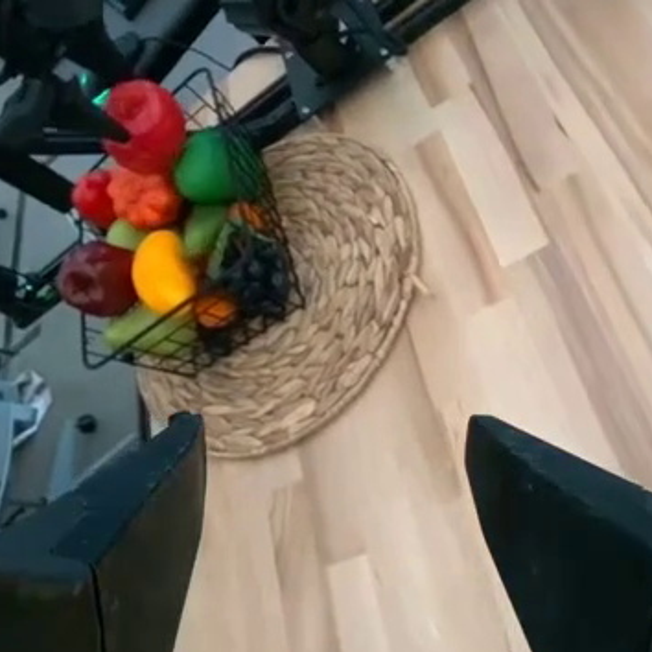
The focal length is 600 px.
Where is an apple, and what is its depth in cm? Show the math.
Location: (142, 118)
Edge pixels: (144, 80), (144, 174)
Apparent size = 174 - 80 = 94 px
Physical size ≈ 8.3 cm
Depth = focal length · physical size / apparent size = 600 · 8.3 / 94 = 53.0 cm
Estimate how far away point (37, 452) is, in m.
2.353
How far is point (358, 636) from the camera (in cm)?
46.8
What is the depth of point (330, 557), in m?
0.506
